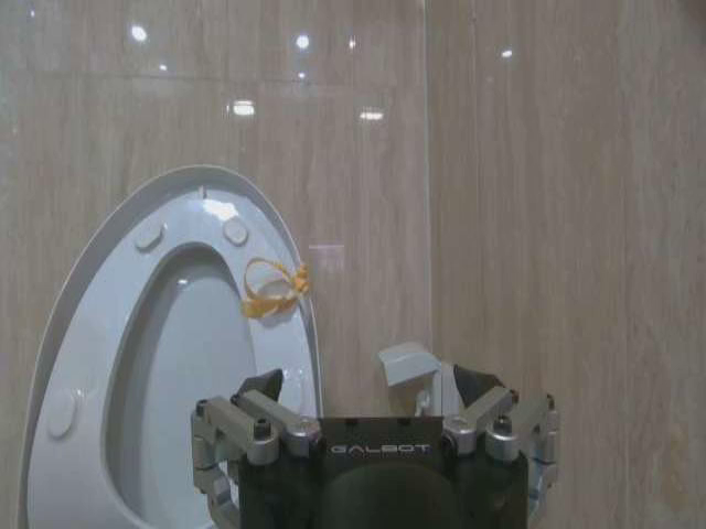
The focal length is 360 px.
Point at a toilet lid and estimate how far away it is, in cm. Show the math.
Position in the image: (148, 336)
Edges: (42, 347), (316, 347)
Span in pixels = 316 - 42 = 274 px
Actual span ≈ 36.7 cm
Distance = focal length × actual span / span in pixels = 360 × 36.7 / 274 = 48.2 cm
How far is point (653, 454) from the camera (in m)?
0.350
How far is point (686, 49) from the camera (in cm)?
31.6
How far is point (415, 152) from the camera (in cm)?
90.4
